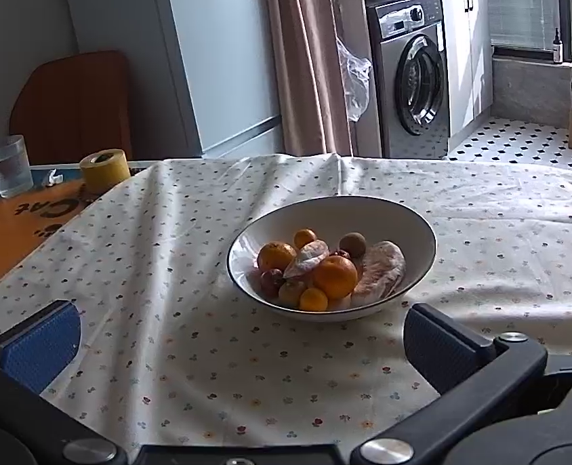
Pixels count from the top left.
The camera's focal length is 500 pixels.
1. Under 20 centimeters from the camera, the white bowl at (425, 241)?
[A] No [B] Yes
A
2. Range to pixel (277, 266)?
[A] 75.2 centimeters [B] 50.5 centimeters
B
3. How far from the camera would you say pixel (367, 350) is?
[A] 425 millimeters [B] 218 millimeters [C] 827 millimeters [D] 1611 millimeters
A
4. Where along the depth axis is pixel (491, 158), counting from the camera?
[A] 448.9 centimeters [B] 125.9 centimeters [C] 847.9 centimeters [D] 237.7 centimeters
D
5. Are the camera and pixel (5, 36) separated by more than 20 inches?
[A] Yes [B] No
A
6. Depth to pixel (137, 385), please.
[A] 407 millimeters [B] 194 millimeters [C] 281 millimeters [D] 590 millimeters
A
